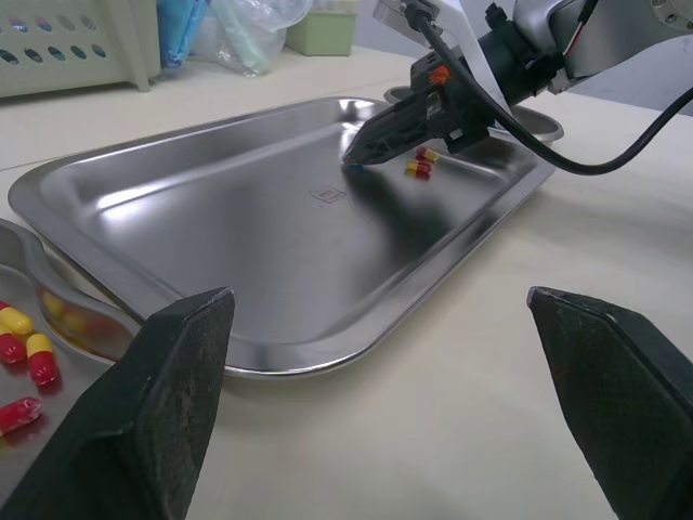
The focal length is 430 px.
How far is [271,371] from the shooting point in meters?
0.119

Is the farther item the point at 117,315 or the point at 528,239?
the point at 528,239

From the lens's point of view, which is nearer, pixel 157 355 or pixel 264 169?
pixel 157 355

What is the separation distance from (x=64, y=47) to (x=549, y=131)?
441 millimetres

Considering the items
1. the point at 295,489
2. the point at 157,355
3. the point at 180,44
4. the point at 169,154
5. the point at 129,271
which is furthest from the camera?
the point at 180,44

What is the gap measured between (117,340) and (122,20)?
1.263ft

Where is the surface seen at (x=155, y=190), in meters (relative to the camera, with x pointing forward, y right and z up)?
(0.254, -0.116, 0.041)

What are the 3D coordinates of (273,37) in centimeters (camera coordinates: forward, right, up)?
(55.2, -10.0, 28.6)

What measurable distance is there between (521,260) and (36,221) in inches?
8.92

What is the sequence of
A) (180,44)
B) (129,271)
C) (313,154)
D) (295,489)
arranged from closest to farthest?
(295,489)
(129,271)
(313,154)
(180,44)

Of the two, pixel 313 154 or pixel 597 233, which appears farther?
pixel 313 154

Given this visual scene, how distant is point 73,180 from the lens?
0.222m

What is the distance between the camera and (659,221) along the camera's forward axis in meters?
0.285

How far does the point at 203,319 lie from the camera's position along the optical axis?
8.0cm

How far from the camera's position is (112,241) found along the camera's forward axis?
0.207m

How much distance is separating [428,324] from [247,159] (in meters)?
0.193

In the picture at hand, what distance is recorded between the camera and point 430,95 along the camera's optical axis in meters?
0.265

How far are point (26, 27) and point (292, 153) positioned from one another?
25.1cm

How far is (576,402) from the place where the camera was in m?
0.083

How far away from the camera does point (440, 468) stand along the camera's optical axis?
12.6cm

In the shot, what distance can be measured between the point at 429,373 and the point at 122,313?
0.350ft

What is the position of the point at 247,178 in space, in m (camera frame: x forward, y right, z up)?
(0.278, -0.067, 0.052)

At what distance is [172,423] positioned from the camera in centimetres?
6.5
